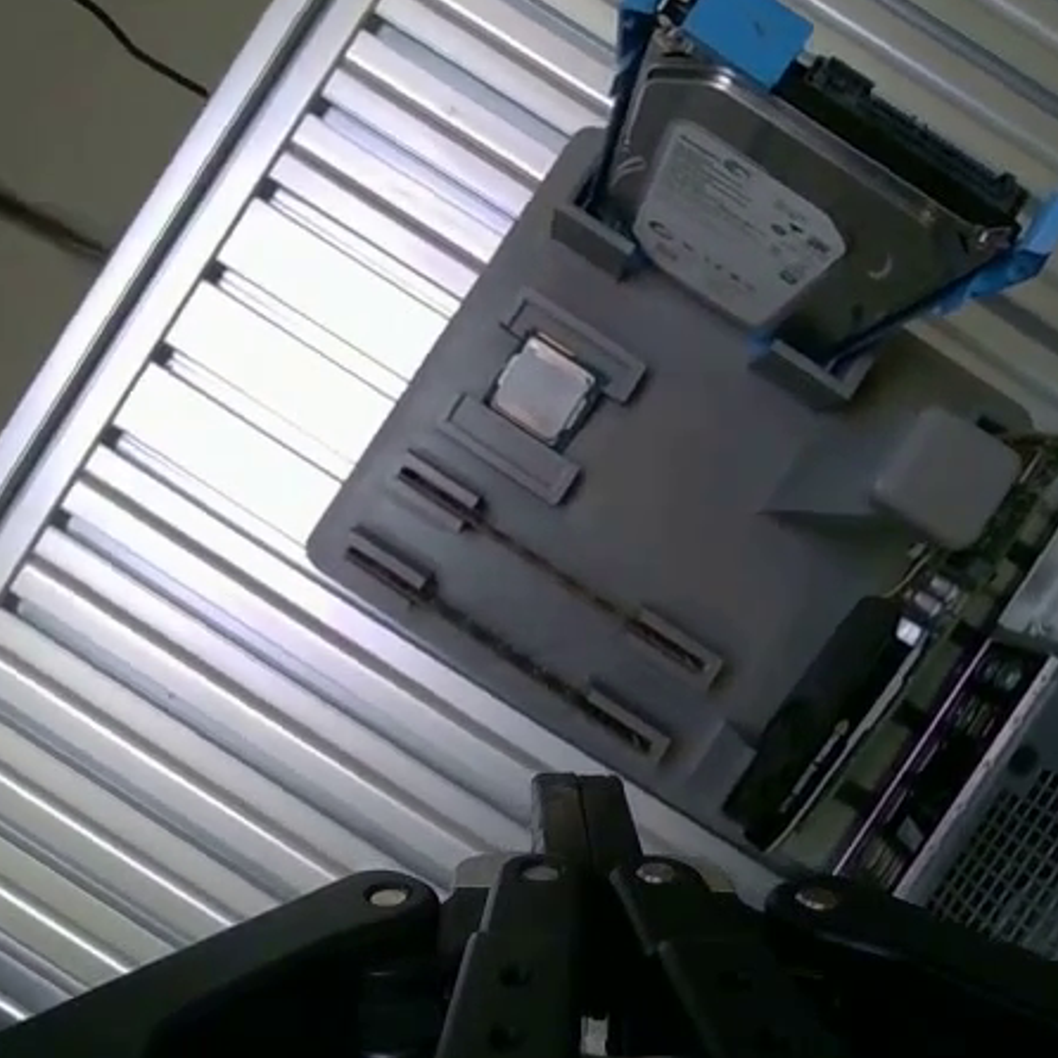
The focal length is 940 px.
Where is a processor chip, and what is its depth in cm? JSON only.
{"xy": [544, 387], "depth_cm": 36.0}
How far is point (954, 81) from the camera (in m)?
0.371
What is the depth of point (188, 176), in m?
0.374
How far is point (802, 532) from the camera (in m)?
0.367
